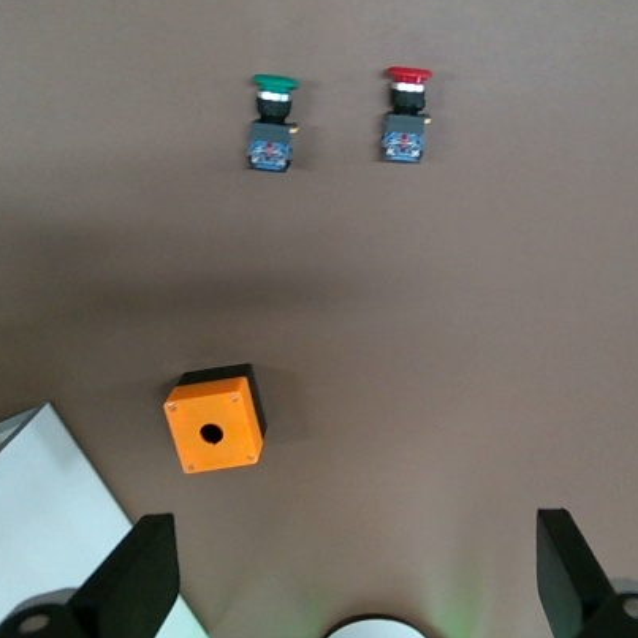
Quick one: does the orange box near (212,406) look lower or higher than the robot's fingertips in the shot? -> higher
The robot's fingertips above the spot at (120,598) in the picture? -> yes
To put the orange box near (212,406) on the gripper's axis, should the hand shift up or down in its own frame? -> down
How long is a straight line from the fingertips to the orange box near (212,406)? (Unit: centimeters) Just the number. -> 43.4
